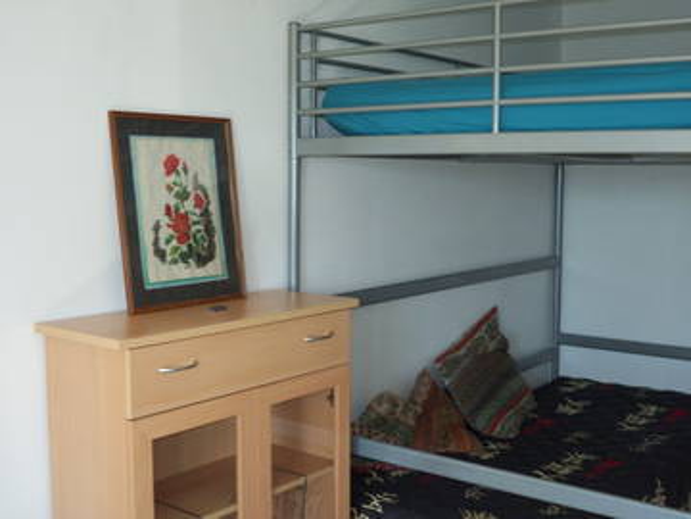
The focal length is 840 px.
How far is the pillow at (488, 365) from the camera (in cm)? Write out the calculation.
Endpoints: (452, 344), (518, 433)
True size ~ 44.0 cm
Size in the image = sqrt((518 - 452)**2 + (433 - 344)**2) = 111 px
Depth = focal length * true size / size in the image = 840 * 44.0 / 111 = 333.0 cm
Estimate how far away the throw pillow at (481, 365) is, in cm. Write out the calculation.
Endpoints: (451, 345), (516, 435)
True size ~ 44.4 cm
Size in the image = sqrt((516 - 451)**2 + (435 - 345)**2) = 111 px
Depth = focal length * true size / size in the image = 840 * 44.4 / 111 = 336.0 cm
